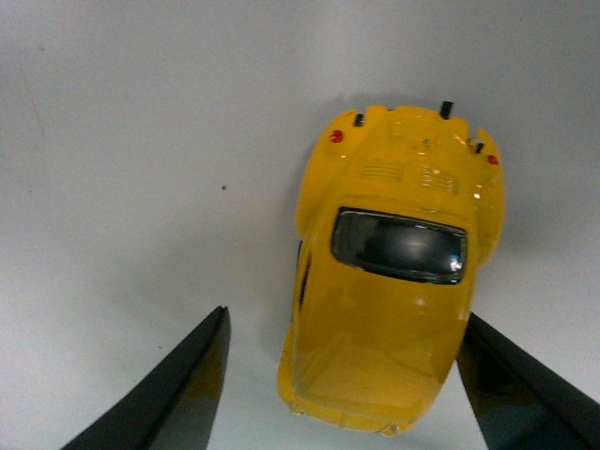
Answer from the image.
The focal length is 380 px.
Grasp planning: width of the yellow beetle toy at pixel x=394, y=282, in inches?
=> The yellow beetle toy at pixel x=394, y=282: about 1.5 in.
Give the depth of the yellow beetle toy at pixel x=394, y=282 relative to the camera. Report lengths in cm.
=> Estimated at 7.3 cm.
